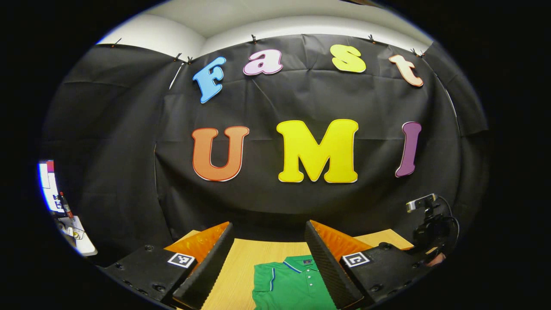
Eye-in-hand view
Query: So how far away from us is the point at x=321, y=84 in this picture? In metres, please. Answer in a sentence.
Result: Looking through the camera, the point at x=321, y=84 is about 0.495 meters away.
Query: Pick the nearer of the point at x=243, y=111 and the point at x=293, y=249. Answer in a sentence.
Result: Comparing how far the point at x=243, y=111 and the point at x=293, y=249 are from the camera, the nearer is the point at x=293, y=249.
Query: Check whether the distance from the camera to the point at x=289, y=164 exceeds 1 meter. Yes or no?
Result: no
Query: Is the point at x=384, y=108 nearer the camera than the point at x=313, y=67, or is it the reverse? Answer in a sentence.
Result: Between the point at x=313, y=67 and the point at x=384, y=108, the nearer to the camera turns out to be the point at x=384, y=108.
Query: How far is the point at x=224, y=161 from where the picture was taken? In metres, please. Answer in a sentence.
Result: The point at x=224, y=161 has a depth from the camera of 0.586 meters.
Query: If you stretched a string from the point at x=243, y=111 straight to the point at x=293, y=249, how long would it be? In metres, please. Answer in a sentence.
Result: The straight-line distance between the point at x=243, y=111 and the point at x=293, y=249 is 0.724 meters.
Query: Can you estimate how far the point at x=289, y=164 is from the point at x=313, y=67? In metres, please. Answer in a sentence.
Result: Measured in 3D, the distance from the point at x=313, y=67 to the point at x=289, y=164 is 0.518 meters.
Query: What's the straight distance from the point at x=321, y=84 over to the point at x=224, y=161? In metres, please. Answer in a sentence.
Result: The estimated distance from the point at x=224, y=161 to the point at x=321, y=84 is 0.576 meters.
